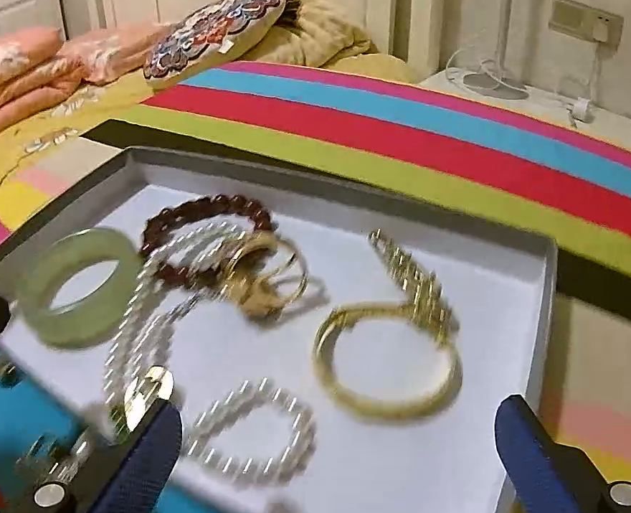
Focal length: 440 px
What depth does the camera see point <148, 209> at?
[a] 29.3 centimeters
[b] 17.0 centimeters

[a]

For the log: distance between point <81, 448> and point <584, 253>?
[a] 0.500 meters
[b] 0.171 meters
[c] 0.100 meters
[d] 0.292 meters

[d]

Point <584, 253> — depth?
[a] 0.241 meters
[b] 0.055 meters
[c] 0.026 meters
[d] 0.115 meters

[a]

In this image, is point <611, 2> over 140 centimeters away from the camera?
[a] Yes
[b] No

[b]

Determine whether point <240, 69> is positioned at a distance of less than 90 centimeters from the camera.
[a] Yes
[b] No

[a]

